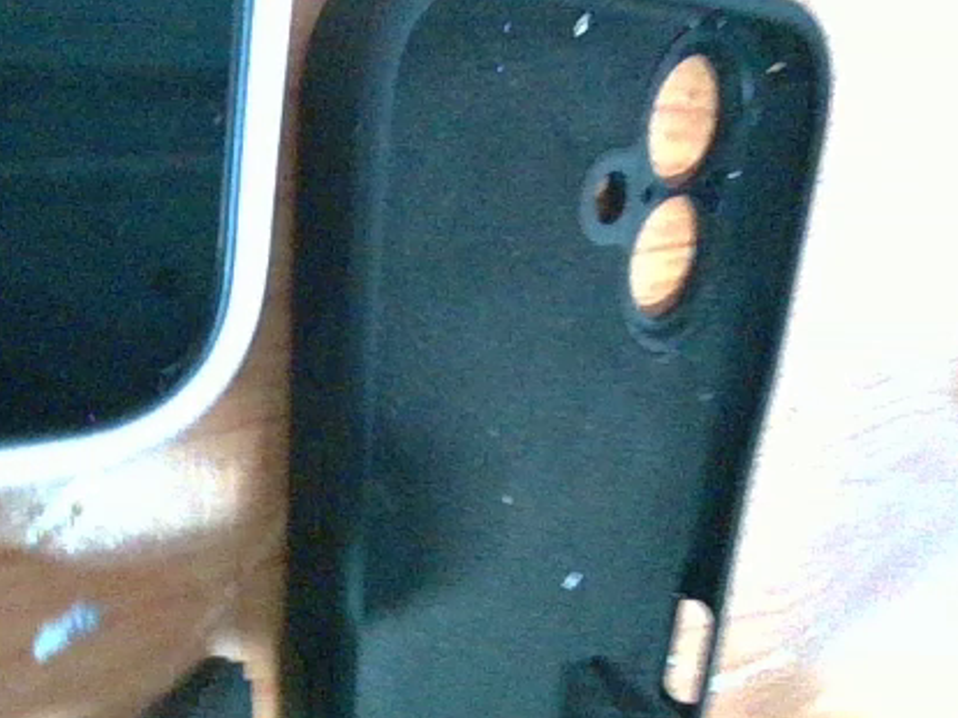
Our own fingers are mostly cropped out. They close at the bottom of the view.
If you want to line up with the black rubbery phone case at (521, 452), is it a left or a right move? Right
